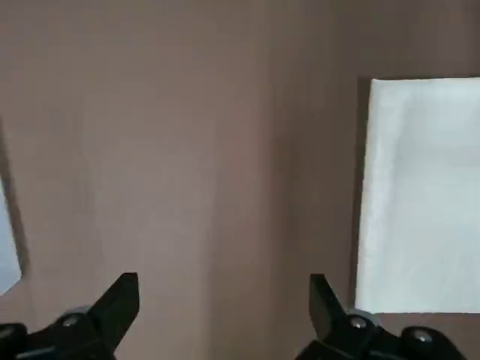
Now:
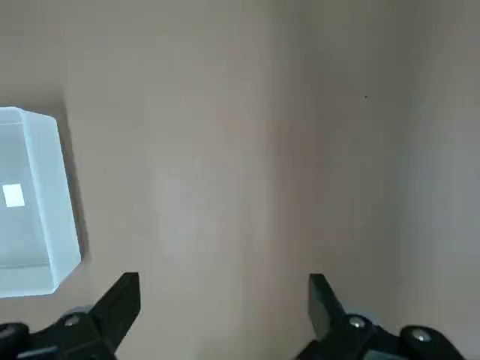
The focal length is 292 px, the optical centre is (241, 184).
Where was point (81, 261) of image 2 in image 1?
[21, 278]
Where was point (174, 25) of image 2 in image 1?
[115, 32]
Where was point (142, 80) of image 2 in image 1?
[83, 90]
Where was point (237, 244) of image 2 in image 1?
[186, 259]
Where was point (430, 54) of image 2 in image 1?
[381, 67]
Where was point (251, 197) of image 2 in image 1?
[200, 212]
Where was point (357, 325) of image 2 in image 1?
on the gripper
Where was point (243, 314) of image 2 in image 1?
[194, 331]
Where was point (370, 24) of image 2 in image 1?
[321, 35]
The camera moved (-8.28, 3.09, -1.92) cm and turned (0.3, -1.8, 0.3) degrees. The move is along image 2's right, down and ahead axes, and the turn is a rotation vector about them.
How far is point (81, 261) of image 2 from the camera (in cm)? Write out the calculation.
Match in image 1: (21, 278)
Lens distortion: small
Corrected for the turn = (21, 278) rotated by (-0.3, 1.8, -0.3) degrees = (35, 279)
Parallax in x = 35 − 81 = -46 px
Pixels from centre = 35 − 241 = -206 px
Depth = (focal length × move right − pixels from centre × move ahead) ÷ parallax = (292 × (-8.28) − (-206) × (-1.92)) ÷ (-46) = (-2417.76 − 395.52) ÷ (-46) = -2813.28 ÷ (-46) = 61.2 cm
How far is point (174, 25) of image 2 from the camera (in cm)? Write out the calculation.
Match in image 1: (115, 32)
Lens distortion: small
Corrected for the turn = (115, 32) rotated by (-0.3, 1.8, -0.3) degrees = (125, 37)
Parallax in x = 125 − 174 = -49 px
Pixels from centre = 125 − 241 = -116 px
Depth = (focal length × move right − pixels from centre × move ahead) ÷ parallax = (292 × (-8.28) − (-116) × (-1.92)) ÷ (-49) = (-2417.76 − 222.72) ÷ (-49) = -2640.48 ÷ (-49) = 53.9 cm
